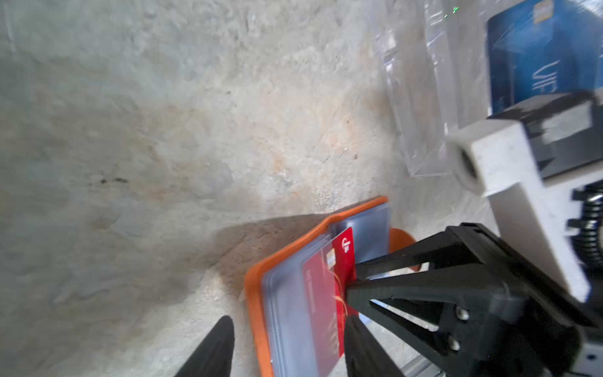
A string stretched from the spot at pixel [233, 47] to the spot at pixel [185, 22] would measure 2.2 centimeters.
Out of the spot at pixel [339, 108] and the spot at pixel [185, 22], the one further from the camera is the spot at pixel [339, 108].
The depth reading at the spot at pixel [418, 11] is 19.8 centimeters.
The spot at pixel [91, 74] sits 7.9 centimeters from the camera.
